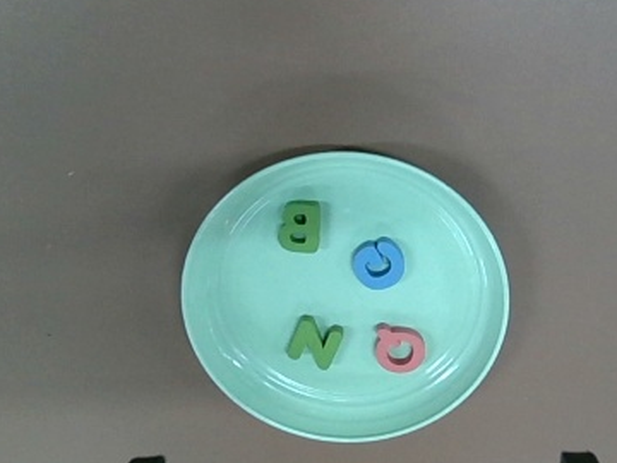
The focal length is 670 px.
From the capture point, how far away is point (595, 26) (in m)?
0.346

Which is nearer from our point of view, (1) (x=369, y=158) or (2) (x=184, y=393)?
(1) (x=369, y=158)

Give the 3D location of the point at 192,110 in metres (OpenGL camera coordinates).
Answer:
(-0.065, 0.070, -0.396)

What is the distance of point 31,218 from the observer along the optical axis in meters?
0.437

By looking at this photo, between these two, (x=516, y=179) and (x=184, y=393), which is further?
(x=184, y=393)

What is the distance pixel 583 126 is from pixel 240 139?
0.660 ft

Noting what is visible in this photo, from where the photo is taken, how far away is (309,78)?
14.95 inches

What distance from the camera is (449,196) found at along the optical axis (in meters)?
0.373

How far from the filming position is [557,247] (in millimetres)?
398

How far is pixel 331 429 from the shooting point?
0.444m

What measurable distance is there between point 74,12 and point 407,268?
239mm

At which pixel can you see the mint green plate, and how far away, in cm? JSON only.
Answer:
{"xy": [233, 324], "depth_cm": 43.7}

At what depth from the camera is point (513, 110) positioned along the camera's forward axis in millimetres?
371

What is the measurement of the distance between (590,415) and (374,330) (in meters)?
0.168

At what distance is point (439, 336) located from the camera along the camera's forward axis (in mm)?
427

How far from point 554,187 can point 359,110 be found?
0.126 meters

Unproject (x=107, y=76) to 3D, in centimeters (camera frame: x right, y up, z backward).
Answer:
(-11.3, 8.8, -39.6)

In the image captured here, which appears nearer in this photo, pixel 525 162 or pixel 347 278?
pixel 525 162
